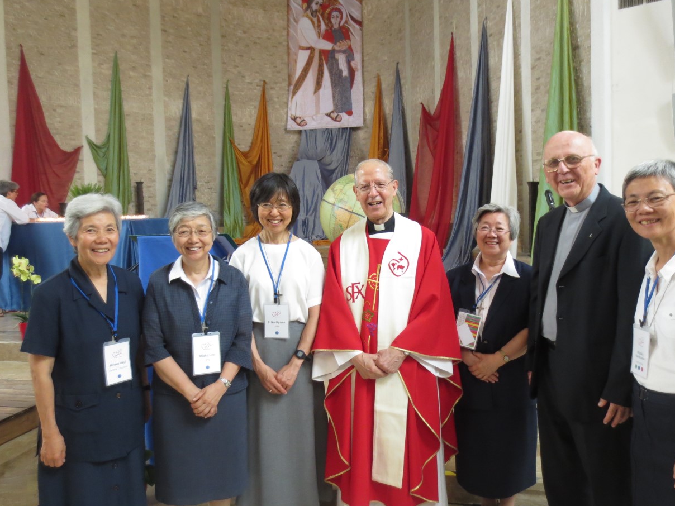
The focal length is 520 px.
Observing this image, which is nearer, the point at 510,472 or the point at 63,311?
the point at 63,311

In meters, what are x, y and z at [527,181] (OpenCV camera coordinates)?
(2.66, -1.01, 7.13)

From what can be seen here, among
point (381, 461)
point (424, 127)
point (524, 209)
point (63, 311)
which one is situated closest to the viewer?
point (63, 311)

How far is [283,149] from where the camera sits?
12956mm

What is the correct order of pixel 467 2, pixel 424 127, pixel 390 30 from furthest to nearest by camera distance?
pixel 390 30 → pixel 424 127 → pixel 467 2

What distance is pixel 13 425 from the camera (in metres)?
3.21

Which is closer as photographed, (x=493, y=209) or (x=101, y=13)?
(x=493, y=209)

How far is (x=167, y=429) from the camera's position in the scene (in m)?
2.11

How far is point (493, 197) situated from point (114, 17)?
8813 mm

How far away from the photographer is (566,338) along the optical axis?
189 centimetres

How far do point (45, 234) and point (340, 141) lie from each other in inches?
307

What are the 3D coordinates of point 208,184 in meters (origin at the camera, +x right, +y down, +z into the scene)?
(-3.09, -1.66, 12.57)

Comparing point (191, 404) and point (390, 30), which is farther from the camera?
point (390, 30)

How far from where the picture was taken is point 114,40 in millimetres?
10898

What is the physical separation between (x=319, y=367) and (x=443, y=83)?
8674 millimetres

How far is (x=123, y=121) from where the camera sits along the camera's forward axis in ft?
35.6

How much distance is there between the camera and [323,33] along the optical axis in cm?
1262

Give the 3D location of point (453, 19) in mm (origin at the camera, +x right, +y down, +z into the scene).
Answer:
(2120, -4259, 9276)

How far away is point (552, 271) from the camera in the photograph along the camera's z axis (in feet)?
6.71

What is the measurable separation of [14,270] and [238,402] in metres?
3.01

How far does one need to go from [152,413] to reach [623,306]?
6.06 feet

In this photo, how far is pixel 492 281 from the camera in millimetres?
2428

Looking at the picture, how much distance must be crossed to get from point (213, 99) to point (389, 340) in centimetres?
1151
